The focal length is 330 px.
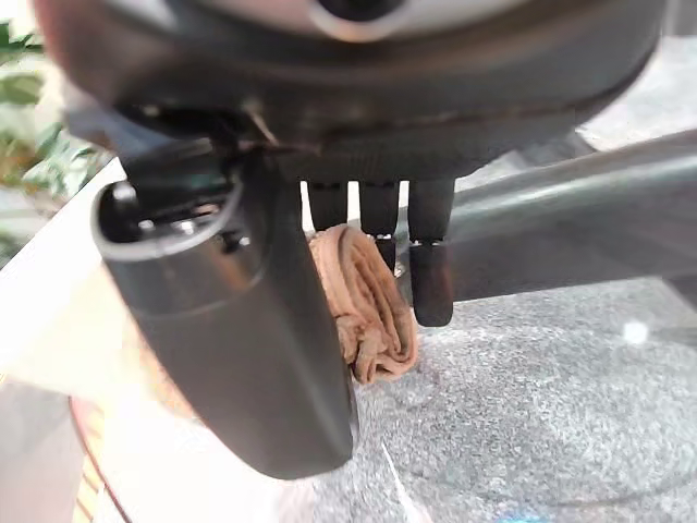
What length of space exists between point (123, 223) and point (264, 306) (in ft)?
0.09

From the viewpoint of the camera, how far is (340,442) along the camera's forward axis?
9.2 cm

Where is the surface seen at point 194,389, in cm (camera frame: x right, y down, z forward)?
(-3.2, 2.5, 7.0)

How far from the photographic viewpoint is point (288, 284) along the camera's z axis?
6.6 centimetres

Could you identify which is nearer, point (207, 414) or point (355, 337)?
point (207, 414)

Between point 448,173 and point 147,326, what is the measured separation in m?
0.07

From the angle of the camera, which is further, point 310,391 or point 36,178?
point 36,178

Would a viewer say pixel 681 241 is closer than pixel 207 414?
No

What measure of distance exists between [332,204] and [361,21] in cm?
8.9

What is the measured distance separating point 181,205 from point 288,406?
0.165 ft

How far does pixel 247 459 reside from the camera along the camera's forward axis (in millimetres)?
86

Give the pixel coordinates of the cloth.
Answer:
[365,305]

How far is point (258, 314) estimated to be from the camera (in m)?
0.06

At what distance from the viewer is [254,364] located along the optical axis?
0.07 metres

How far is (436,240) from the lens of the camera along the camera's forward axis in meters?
0.13

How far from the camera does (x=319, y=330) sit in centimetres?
7.7

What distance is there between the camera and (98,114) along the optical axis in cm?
5.1

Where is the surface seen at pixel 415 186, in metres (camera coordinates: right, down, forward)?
(0.024, -0.030, 0.117)
